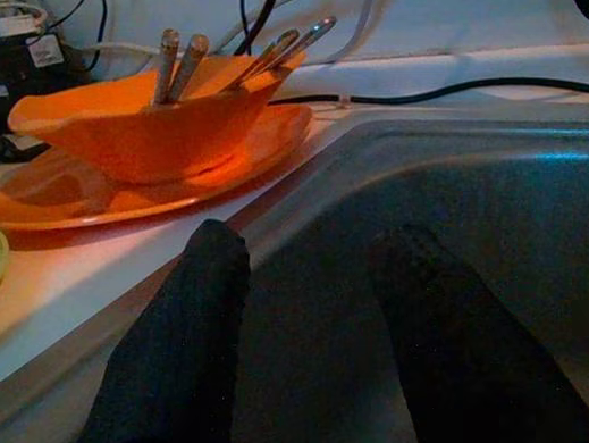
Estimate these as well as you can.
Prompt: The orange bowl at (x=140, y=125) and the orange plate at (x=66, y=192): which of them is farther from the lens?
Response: the orange plate

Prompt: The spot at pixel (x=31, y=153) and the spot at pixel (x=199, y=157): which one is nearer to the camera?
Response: the spot at pixel (x=199, y=157)

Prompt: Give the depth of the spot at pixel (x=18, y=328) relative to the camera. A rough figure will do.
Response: 0.18 m

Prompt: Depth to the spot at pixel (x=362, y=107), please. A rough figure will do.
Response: 0.38 m

